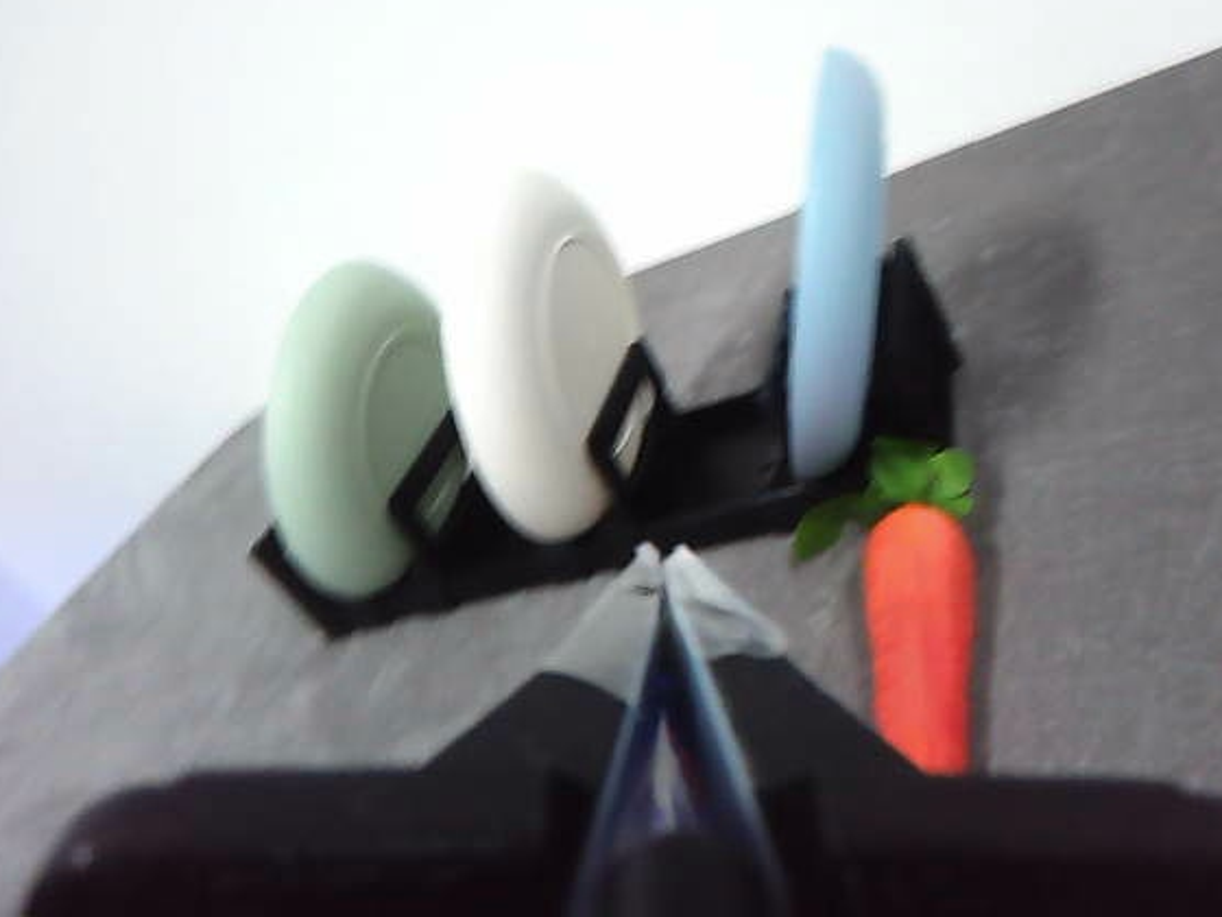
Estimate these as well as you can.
- Could you tell me how long the plate at x=358, y=398 is in the real world, in m? Roughly is fine.
- 0.18 m
- What's the z-distance of the carrot at x=917, y=566 from the camera, in m? Roughly is fine.
- 0.37 m
- How much is the distance from the plate at x=358, y=398 to the carrot at x=917, y=566, in m? Roughly is fine.
- 0.31 m
- the depth at the plate at x=358, y=398, in m? Roughly is fine.
- 0.53 m
